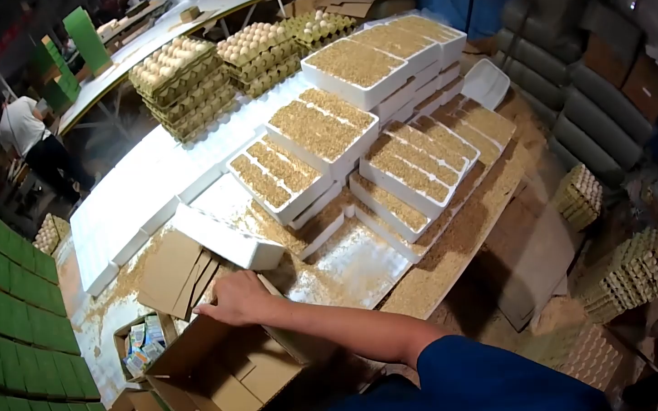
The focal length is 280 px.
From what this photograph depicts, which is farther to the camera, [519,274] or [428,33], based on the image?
[519,274]

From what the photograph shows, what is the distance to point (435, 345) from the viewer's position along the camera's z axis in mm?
294

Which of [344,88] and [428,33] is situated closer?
[344,88]

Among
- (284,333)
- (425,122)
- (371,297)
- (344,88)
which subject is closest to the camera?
(284,333)

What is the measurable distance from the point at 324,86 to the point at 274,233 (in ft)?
1.407

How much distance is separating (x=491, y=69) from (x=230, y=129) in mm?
1937

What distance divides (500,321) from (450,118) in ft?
3.561

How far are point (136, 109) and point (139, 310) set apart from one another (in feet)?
8.119

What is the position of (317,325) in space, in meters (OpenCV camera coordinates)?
(-0.016, 0.171, 0.375)

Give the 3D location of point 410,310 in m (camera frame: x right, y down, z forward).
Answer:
(0.224, 0.283, 0.702)

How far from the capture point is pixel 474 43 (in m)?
1.985

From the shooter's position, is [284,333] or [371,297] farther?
[371,297]

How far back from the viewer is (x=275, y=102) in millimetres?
1063

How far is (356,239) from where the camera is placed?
0.808m

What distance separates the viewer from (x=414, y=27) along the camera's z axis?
0.753 meters

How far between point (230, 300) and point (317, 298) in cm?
36.7

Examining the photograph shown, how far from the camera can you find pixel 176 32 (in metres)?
1.810

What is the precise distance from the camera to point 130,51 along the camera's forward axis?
72.29 inches

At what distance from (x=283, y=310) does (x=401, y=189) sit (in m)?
0.427

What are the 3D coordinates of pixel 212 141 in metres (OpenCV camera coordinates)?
(-0.441, -0.250, 0.983)

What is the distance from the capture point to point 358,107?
66.8 cm

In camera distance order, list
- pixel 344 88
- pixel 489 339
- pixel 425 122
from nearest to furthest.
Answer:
pixel 344 88 → pixel 425 122 → pixel 489 339

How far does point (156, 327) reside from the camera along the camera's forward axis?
2.045ft
